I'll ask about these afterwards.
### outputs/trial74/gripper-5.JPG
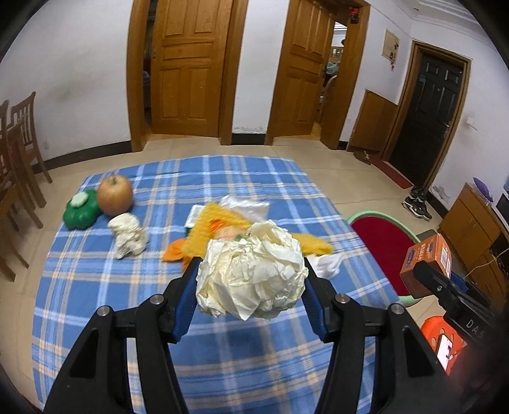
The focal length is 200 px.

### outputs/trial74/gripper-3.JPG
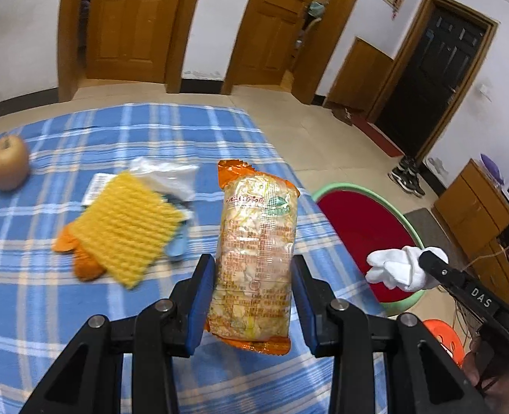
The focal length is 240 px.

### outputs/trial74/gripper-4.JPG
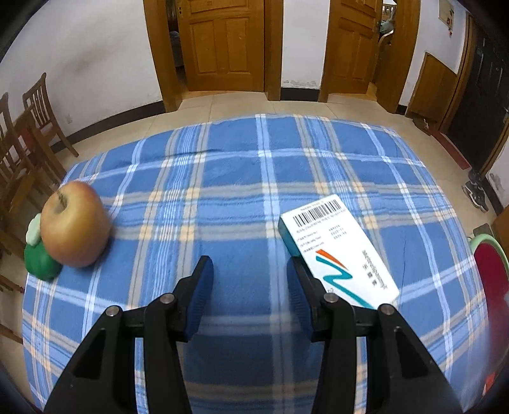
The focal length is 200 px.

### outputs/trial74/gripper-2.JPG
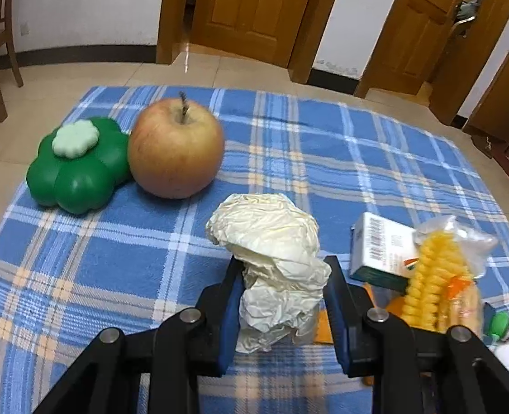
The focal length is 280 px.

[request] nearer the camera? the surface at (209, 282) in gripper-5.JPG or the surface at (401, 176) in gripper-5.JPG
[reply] The surface at (209, 282) in gripper-5.JPG is nearer the lens.
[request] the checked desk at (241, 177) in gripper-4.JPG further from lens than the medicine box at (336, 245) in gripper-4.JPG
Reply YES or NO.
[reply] YES.
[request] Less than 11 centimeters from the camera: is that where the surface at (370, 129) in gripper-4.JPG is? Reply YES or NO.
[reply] NO.
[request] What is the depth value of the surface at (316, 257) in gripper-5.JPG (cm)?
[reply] 23.5 centimeters from the camera.
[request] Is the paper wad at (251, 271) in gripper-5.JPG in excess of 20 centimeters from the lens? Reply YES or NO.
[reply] NO.
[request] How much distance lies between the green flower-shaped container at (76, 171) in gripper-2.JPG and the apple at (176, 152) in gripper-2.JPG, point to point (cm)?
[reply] Around 7.7 centimeters.
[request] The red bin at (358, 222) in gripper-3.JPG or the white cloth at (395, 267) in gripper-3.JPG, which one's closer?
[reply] The white cloth, by the look of it.
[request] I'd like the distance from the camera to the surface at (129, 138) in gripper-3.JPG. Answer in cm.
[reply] Approximately 29.7 centimeters.
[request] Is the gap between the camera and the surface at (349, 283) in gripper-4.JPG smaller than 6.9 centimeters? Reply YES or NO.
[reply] NO.
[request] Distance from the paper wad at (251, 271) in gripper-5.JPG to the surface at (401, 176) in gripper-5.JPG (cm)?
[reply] They're about 292.9 centimeters apart.
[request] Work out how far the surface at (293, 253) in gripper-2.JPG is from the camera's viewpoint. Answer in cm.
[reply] It's about 9.7 centimeters away.
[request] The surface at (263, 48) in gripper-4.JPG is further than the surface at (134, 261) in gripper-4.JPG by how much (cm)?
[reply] By about 109.1 centimeters.
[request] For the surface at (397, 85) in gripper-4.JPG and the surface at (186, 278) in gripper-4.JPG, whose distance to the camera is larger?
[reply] The surface at (397, 85) in gripper-4.JPG is further away.
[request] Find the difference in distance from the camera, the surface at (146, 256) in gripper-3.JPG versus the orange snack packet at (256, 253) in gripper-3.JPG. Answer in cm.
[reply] It's 7.5 centimeters deeper.
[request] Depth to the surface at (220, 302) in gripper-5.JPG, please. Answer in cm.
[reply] I'd say 8.2 centimeters.
